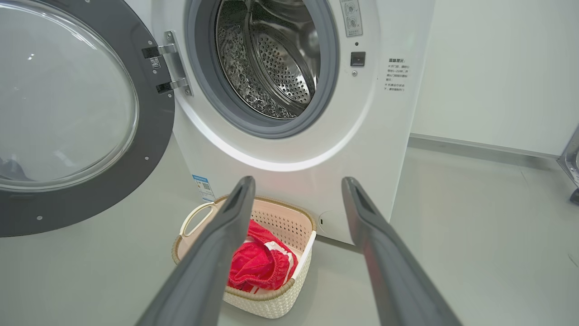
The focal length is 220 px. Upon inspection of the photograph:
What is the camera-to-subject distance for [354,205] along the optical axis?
8.4cm

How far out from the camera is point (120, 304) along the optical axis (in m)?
0.49

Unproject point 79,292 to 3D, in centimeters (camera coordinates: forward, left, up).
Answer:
(52.2, 50.9, -31.9)

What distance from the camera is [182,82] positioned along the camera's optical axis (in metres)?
0.48

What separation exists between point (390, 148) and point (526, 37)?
63.2 centimetres

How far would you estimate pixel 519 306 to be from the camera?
41.8 centimetres

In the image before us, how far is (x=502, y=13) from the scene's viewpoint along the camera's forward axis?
0.58m

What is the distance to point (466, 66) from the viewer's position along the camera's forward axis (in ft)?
2.25

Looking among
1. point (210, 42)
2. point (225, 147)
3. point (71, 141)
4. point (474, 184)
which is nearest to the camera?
point (71, 141)

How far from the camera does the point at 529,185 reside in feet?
2.27

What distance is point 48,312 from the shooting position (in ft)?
1.58

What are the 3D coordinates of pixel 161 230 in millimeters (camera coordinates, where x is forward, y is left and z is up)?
(676, 383, -207)

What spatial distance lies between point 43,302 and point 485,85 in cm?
137.0

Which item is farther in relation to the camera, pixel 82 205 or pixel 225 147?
pixel 225 147

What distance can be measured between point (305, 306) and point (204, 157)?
1.396 ft

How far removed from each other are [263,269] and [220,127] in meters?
0.33

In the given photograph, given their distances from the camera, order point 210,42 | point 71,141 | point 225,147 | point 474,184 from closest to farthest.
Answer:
point 71,141, point 210,42, point 225,147, point 474,184

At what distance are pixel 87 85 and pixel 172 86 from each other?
15.0 centimetres

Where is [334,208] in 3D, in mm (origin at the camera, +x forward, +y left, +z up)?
(495, -103, -102)

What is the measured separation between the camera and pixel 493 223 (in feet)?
1.94

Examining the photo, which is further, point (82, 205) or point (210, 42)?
point (210, 42)

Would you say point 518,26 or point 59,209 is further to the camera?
point 518,26

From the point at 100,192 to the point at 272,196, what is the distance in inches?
13.56
